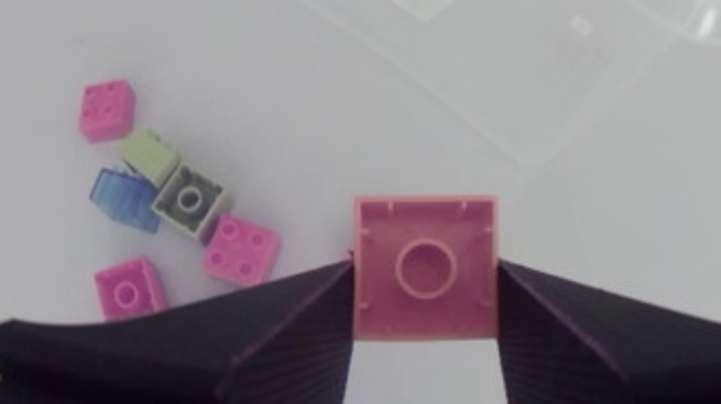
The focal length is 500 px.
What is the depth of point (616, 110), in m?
0.331
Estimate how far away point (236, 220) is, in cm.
23.7
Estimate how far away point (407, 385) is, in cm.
22.7
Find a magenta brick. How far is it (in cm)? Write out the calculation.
Pixel: (425, 236)
Opposite edges: (425, 198), (425, 339)
Apparent size = 339 - 198 = 141 px
Actual size: about 2.9 cm
Distance = focal length * actual size / apparent size = 500 * 2.9 / 141 = 10.3 cm
